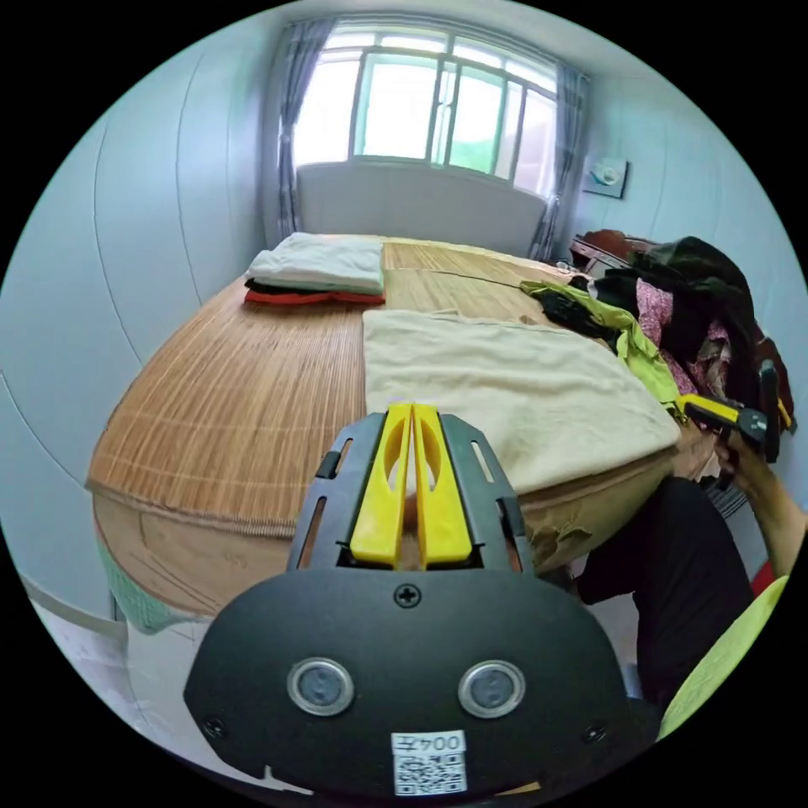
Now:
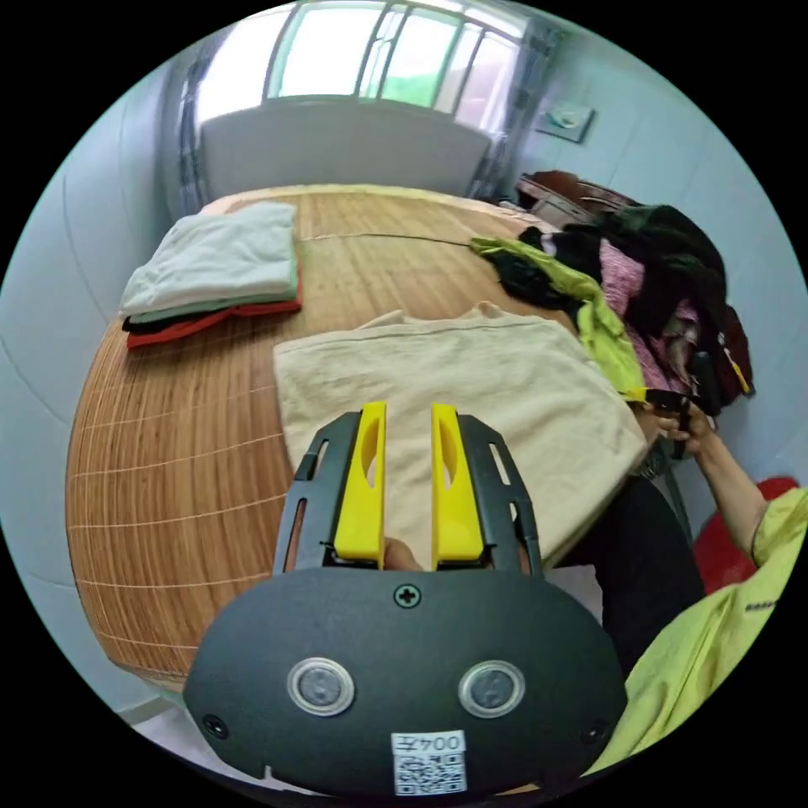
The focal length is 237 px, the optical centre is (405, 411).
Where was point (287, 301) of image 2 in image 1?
[375, 296]
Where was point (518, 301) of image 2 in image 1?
[559, 325]
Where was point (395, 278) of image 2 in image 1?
[455, 297]
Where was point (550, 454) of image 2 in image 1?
[576, 409]
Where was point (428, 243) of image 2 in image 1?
[485, 282]
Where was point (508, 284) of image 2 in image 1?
[550, 313]
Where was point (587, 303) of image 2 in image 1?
[624, 332]
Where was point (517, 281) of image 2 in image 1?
[558, 310]
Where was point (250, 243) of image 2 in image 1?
[350, 257]
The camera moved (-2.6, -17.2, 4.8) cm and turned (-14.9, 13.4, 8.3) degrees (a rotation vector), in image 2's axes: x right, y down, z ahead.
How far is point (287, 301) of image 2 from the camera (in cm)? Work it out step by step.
Match in image 1: (375, 296)
Lens distortion: too large to triangulate
Depth: about 32.5 cm
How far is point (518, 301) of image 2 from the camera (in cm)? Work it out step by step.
Match in image 1: (559, 325)
Lens distortion: too large to triangulate
Depth: about 50.2 cm
